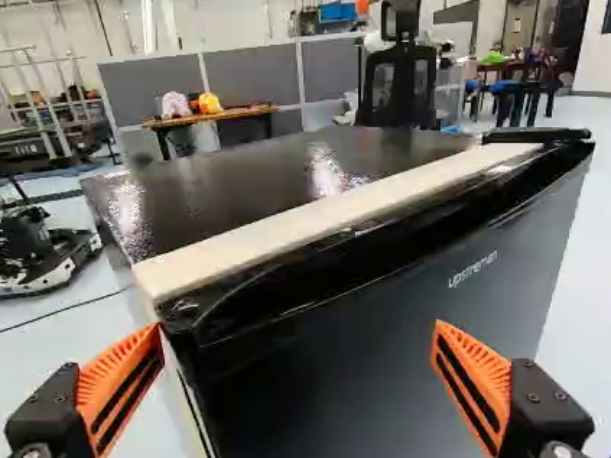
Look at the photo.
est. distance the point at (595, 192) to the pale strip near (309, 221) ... 112.8 inches.
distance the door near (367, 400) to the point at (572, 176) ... 12.3 inches.
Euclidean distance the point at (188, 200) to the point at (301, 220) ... 4.7 inches.
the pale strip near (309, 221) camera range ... 9.1 inches.
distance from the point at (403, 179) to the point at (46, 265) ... 83.5 inches.
